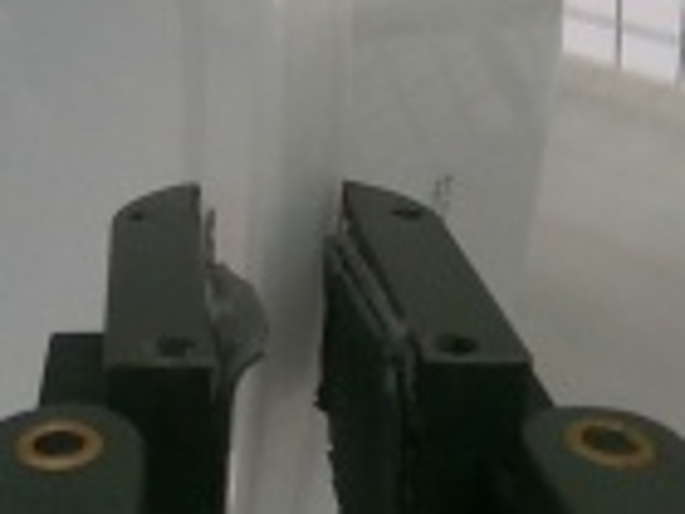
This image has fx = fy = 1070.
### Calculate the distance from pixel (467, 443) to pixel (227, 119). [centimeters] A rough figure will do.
4 cm.

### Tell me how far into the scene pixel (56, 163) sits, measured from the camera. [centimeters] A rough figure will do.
14 cm.

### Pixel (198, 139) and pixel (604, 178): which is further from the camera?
Pixel (604, 178).

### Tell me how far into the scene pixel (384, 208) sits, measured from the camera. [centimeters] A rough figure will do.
10 cm.

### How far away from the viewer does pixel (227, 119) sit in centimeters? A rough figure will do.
10 cm.

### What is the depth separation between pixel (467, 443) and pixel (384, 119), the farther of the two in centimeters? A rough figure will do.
5 cm.

